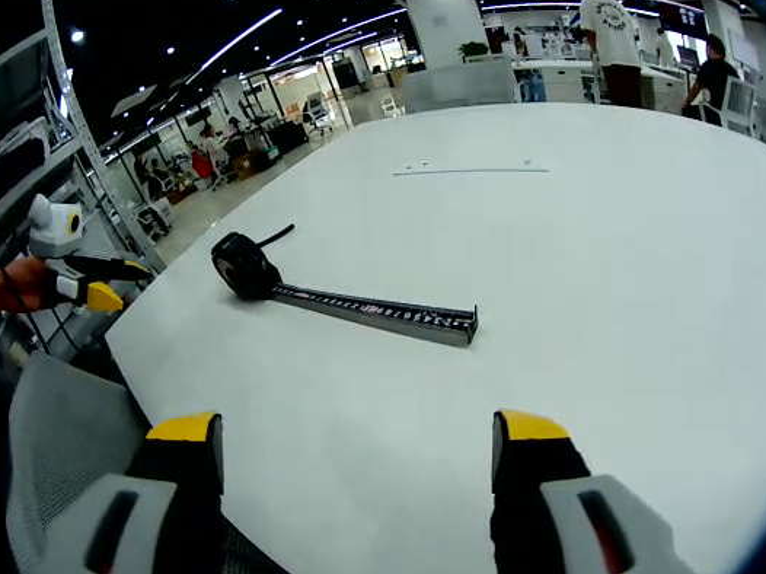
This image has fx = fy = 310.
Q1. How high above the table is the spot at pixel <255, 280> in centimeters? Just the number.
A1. 2.8

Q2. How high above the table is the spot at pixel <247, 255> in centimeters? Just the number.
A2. 5.9

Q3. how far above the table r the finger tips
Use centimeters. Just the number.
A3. 9.3

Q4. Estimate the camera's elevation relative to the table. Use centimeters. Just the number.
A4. 21.3

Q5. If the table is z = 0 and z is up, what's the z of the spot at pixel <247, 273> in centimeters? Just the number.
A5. 4.0

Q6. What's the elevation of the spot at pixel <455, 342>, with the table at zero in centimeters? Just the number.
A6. 0.0

